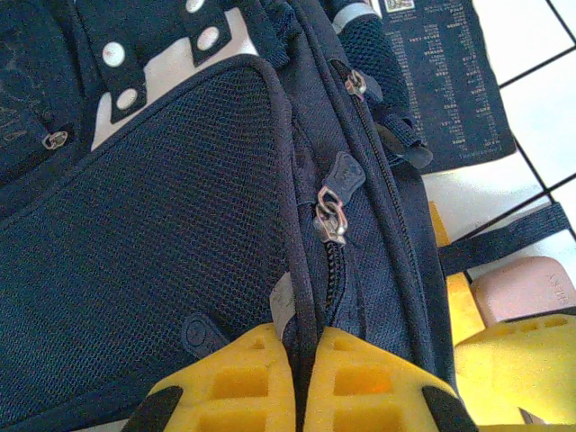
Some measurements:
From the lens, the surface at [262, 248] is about 10.3 cm away.
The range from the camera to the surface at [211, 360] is 7.3 cm.
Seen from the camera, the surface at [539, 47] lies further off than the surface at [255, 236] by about 21.6 cm.
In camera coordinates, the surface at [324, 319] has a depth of 8.6 cm.
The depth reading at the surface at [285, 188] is 9.3 cm.
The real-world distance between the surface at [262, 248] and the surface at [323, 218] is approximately 2.1 cm.
